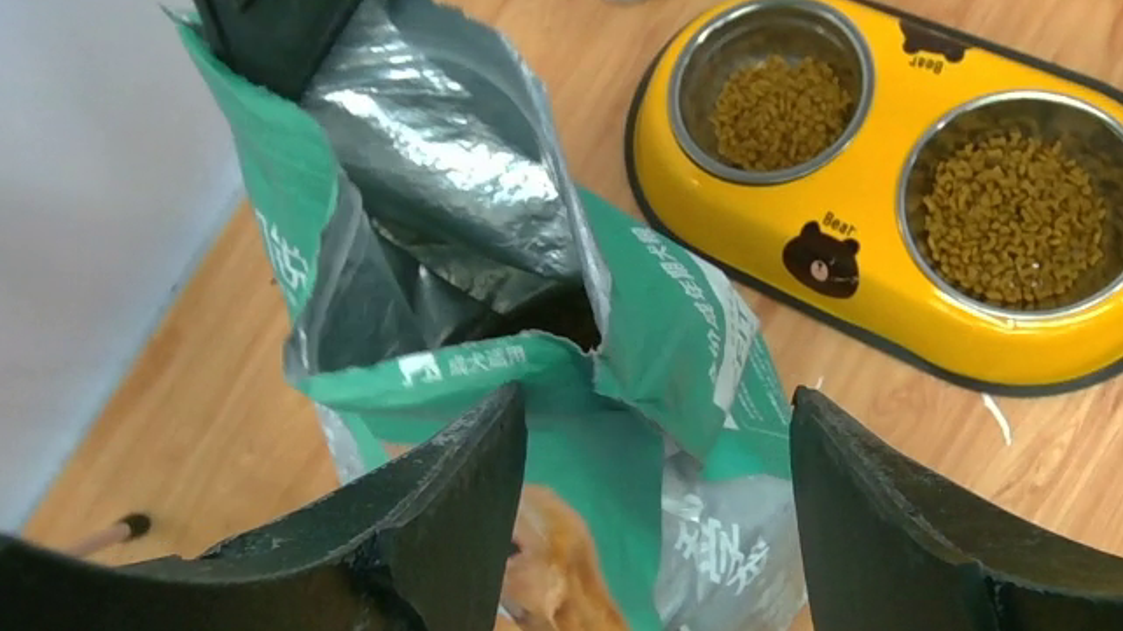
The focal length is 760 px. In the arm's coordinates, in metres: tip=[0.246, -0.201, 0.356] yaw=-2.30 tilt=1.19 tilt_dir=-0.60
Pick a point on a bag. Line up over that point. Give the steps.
Bag: pixel (679, 339)
Going straight down, the gripper lands at: (760, 457)
Error right in the image ≈ -0.005 m
Error up in the image ≈ 0.021 m
Image right, in the arm's axes = (cos(yaw), sin(yaw)) = (cos(-2.30), sin(-2.30)) = (-0.666, -0.746)
Image up, in the arm's axes = (-sin(yaw), cos(yaw)) = (0.746, -0.666)
Move = error right × image right + error up × image up = -0.005 × (-0.666, -0.746) + 0.021 × (0.746, -0.666) = (0.019, -0.010) m
Goal = tip + move = (0.246, -0.201) + (0.019, -0.010) = (0.265, -0.211) m
Distance to move = √(0.019² + (-0.010)²) = 0.021 m
Lined up before moving (within 0.02 m)? 0.021 ≥ 0.02, so no
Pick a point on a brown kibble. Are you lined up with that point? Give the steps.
Brown kibble: pixel (1013, 210)
Going straight down, the gripper lands at: (760, 457)
Error right in the image ≈ 0.125 m
Error up in the image ≈ 0.160 m
Image right, in the arm's axes = (cos(yaw), sin(yaw)) = (cos(-2.30), sin(-2.30)) = (-0.666, -0.746)
Image up, in the arm's axes = (-sin(yaw), cos(yaw)) = (0.746, -0.666)
Move = error right × image right + error up × image up = 0.125 × (-0.666, -0.746) + 0.160 × (0.746, -0.666) = (0.036, -0.200) m
Goal = tip + move = (0.246, -0.201) + (0.036, -0.200) = (0.282, -0.401) m
Distance to move = √(0.036² + (-0.200)²) = 0.203 m
Lined up (within 0.02 m)? 0.203 ≥ 0.02, so no
